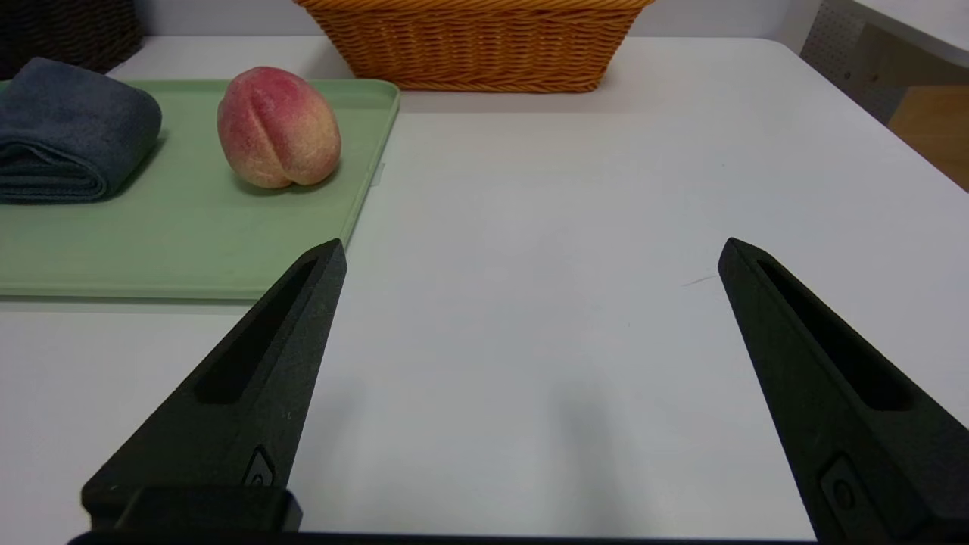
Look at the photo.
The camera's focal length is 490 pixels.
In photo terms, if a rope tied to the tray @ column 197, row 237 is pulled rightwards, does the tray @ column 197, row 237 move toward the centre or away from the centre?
toward the centre
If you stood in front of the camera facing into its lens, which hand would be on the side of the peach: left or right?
right
